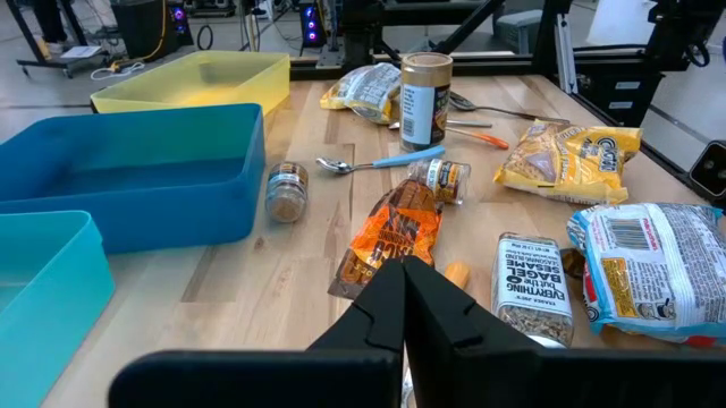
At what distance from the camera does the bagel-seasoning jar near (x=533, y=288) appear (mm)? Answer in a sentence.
I'd say 233 mm.
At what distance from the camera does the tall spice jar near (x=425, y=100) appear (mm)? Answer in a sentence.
I'd say 426 mm.
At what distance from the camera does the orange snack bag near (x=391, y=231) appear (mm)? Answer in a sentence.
I'd say 315 mm.
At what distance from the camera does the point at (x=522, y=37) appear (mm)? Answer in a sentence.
I'd say 1601 mm.
